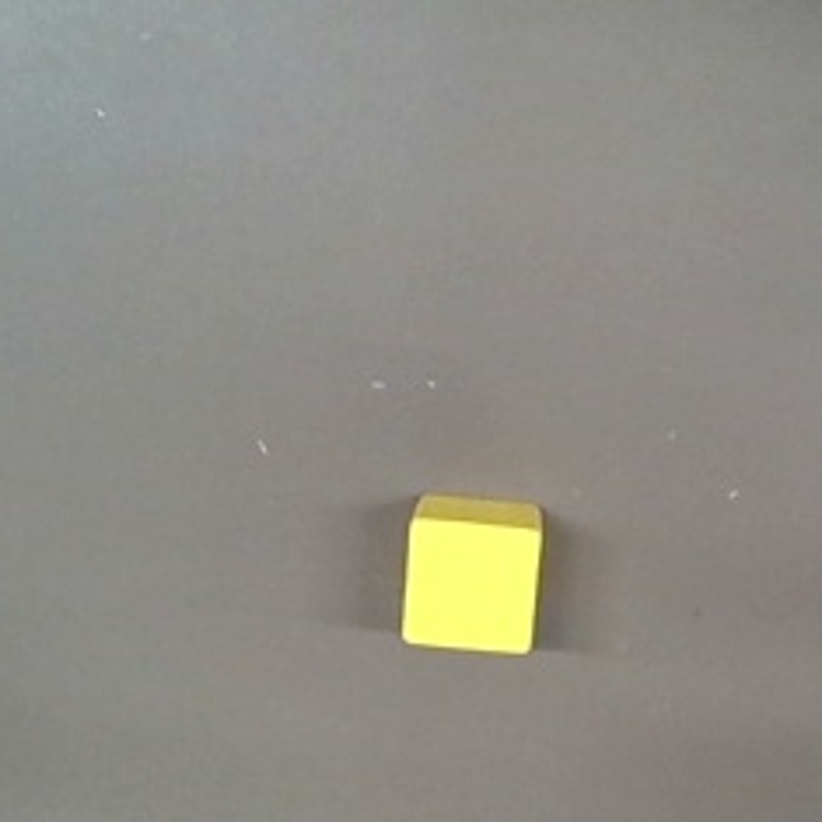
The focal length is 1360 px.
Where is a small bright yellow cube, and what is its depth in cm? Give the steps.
Pixel: (473, 547)
Endpoints: (466, 647), (479, 500)
Span in pixels = √((479 − 466)² + (647 − 500)²) = 148 px
Physical span ≈ 5.8 cm
Depth = focal length × physical span / span in pixels = 1360 × 5.8 / 148 = 53.3 cm
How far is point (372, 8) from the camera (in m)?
0.520
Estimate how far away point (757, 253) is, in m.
0.541
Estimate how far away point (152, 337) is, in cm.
54.7
